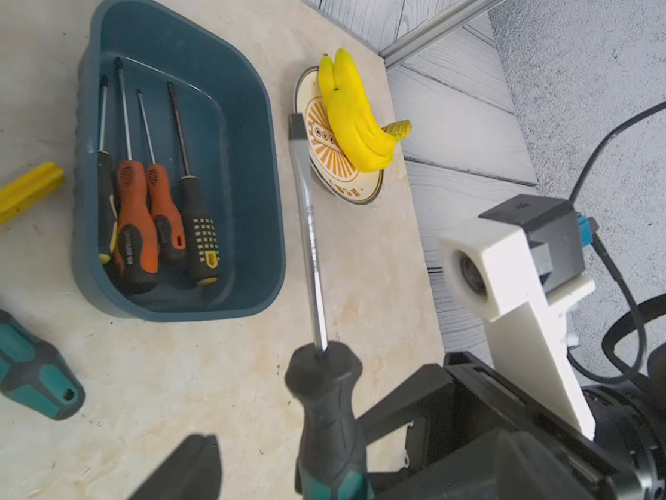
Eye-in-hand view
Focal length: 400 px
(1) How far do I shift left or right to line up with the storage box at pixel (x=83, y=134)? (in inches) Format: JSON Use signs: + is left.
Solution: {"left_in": 7.1}
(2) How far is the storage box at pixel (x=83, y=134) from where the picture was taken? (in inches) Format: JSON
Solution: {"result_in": 10.9}
